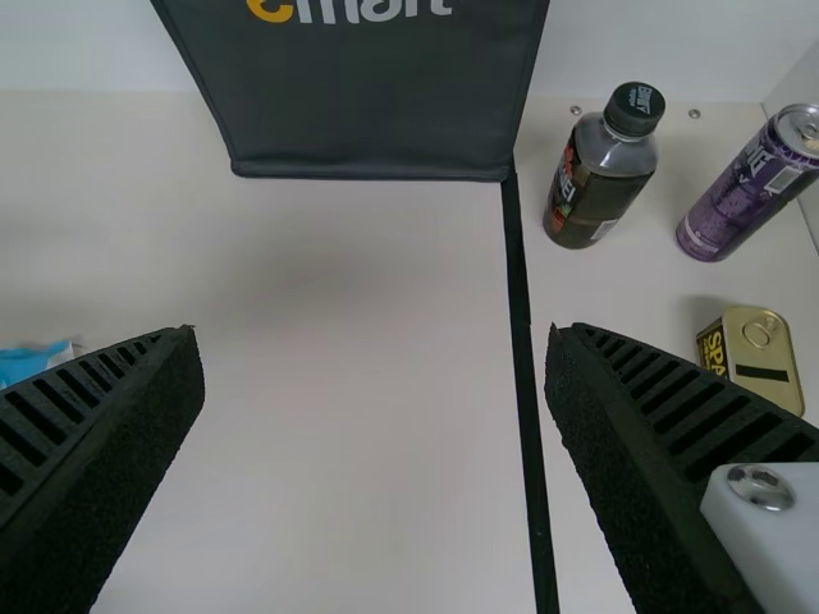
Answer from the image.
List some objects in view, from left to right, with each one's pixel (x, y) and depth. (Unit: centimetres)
- blue plastic package: [15, 365], 43.8 cm
- black emart bag: [311, 88], 44.1 cm
- dark plastic bottle: [608, 157], 39.5 cm
- yellow spam can: [749, 347], 41.7 cm
- purple drink can: [781, 160], 37.9 cm

